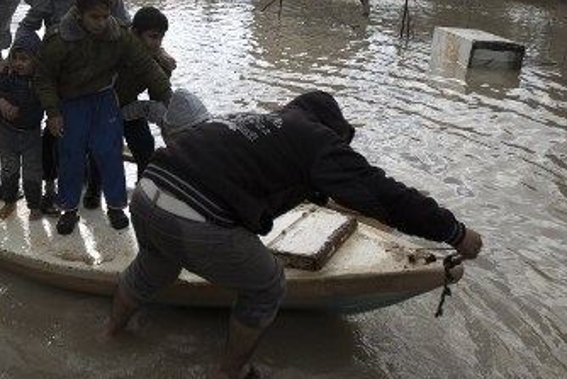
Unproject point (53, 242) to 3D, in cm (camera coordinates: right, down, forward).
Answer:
(-147, 34, 369)

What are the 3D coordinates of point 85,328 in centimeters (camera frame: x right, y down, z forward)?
(-114, 80, 341)

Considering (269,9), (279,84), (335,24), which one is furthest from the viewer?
(269,9)

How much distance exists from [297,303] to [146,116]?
1.57 meters

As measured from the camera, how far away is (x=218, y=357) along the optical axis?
3.40m

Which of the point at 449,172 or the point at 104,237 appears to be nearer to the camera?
the point at 104,237

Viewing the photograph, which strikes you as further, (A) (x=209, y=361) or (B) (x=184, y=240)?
(A) (x=209, y=361)

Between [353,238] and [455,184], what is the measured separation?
9.68 feet

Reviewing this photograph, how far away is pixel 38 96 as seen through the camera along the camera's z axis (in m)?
3.43

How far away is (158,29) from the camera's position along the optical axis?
148 inches

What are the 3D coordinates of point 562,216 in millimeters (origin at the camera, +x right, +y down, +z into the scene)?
(2345, 182, 6022)

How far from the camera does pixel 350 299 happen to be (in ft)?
11.4

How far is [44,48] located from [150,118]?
2.97ft

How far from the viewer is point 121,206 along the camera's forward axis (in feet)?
12.8

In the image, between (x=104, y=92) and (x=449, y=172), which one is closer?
(x=104, y=92)

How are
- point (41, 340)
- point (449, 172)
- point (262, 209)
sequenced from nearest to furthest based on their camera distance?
point (262, 209) → point (41, 340) → point (449, 172)

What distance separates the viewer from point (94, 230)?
12.7ft

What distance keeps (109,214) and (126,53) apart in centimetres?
111

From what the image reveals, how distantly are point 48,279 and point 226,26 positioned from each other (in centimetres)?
1509

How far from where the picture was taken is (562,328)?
429 centimetres

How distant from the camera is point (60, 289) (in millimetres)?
3651

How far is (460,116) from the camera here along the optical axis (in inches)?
361

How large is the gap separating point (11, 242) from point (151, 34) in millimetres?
1629
